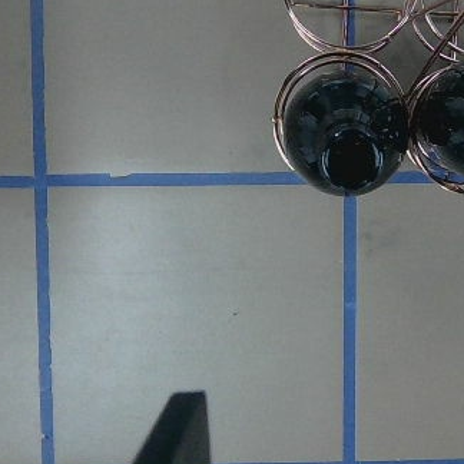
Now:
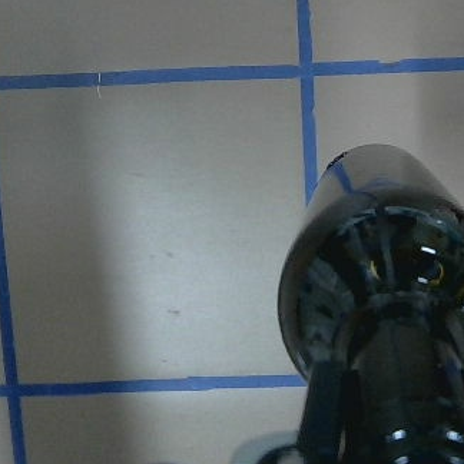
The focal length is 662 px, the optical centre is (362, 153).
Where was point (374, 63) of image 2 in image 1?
[104, 177]
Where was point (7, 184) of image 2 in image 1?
out of view
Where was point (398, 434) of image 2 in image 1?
out of view
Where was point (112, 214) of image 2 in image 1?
out of view
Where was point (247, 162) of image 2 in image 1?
out of view
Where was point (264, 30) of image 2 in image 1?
[1, 143]
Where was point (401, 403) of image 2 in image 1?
moved
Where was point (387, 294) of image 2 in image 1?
out of view
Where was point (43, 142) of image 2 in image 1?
out of view
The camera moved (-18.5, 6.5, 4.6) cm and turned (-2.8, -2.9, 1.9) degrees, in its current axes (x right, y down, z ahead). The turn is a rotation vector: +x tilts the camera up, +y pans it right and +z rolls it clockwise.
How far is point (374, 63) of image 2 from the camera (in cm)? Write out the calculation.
Match in image 1: (104, 177)
Lens distortion: small
Corrected for the turn = (104, 177) rotated by (2.8, 2.9, -1.9) degrees = (142, 152)
Shift in x = 142 - 374 = -232 px
Pixels from centre = 142 - 362 = -220 px
Depth = (focal length * move right - pixels from centre * move ahead) / shift = (662 * (-18.5) - (-220) * 4.6) / (-232) = (-12247 - (-1012)) / (-232) = -11235 / (-232) = 48.4 cm
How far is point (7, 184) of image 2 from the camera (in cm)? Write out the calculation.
Match in image 1: out of view, so can't triangulate
Depth by eye ~ 49.7 cm
